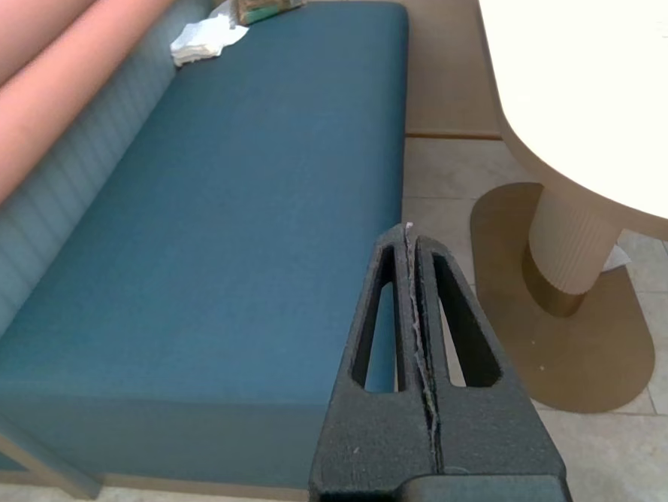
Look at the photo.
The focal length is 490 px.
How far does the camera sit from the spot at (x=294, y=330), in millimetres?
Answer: 607
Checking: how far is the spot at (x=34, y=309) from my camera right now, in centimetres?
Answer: 65.3
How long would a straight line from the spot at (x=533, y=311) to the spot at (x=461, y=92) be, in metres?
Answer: 0.814
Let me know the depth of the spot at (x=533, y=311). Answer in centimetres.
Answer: 115.1
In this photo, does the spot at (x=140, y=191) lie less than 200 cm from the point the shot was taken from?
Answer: Yes.
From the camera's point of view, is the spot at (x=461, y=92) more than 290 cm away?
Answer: No.
